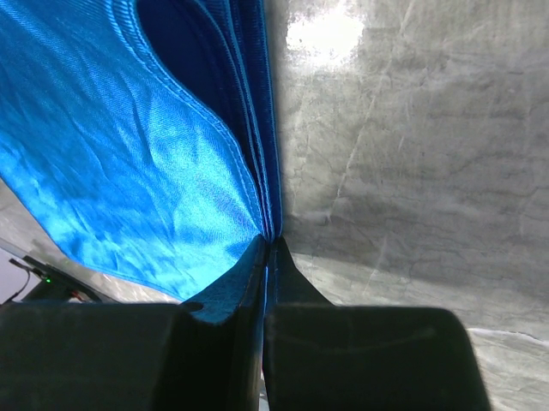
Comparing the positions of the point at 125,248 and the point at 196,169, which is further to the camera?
the point at 125,248

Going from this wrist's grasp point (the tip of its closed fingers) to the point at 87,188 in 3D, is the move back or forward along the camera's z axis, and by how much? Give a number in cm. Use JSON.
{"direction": "forward", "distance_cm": 5.9}

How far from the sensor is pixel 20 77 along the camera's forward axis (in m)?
0.149

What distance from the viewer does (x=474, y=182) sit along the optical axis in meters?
0.084

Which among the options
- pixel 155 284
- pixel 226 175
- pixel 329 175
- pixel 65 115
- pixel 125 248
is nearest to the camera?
pixel 329 175

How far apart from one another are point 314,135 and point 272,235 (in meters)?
0.053

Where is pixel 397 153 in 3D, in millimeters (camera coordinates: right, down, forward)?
(31, -13, 88)

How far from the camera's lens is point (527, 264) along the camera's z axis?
95 mm

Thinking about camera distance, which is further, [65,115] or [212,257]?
[212,257]

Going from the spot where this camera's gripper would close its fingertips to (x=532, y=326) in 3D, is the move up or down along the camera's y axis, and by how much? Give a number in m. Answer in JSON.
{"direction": "down", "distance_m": 0.023}

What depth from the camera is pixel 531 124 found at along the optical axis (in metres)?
0.068

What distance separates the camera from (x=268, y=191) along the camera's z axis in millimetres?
118

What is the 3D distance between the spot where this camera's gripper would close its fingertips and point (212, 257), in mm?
54

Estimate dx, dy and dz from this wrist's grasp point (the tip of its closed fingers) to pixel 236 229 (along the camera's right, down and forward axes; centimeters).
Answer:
(-1.5, -0.7, 0.4)

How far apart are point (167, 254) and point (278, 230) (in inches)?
4.67

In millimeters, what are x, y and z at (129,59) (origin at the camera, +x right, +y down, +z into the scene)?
(-49, -46, 107)

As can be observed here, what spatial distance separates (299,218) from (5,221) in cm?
54.8

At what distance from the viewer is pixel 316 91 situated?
8.6 centimetres

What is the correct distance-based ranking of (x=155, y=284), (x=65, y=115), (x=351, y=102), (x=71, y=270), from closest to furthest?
1. (x=351, y=102)
2. (x=65, y=115)
3. (x=155, y=284)
4. (x=71, y=270)

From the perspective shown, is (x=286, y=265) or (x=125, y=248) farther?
(x=125, y=248)

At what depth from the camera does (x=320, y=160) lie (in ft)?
0.339

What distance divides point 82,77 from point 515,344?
0.192m

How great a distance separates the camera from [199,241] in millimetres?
184

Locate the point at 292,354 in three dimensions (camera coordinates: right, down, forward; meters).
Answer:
(0.001, 0.014, 0.031)

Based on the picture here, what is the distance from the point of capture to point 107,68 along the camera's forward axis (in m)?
0.116

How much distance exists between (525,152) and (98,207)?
9.06 inches

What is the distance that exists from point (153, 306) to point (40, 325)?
0.43 inches
